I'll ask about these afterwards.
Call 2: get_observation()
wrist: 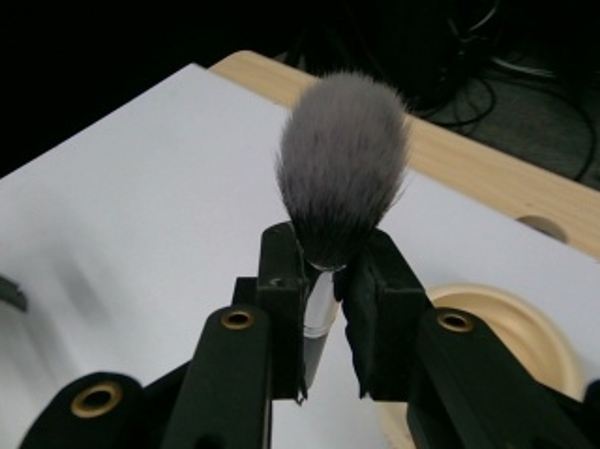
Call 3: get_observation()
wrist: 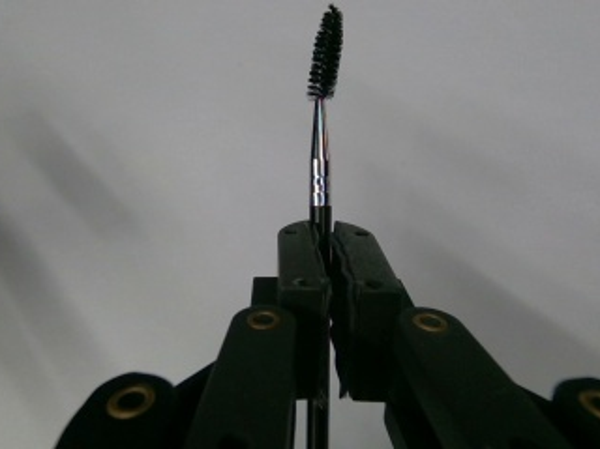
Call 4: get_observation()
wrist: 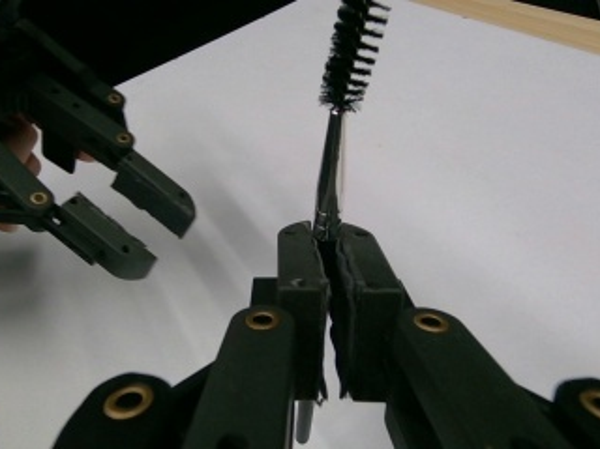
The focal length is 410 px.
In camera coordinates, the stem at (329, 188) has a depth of 4 inches.
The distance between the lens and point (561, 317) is 8 inches.
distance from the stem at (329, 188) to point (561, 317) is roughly 7 inches
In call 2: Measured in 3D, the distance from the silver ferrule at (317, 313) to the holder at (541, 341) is 7 inches.
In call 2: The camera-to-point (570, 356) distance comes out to 8 inches.
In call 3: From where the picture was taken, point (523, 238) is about 7 inches away.
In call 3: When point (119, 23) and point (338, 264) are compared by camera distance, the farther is point (119, 23).
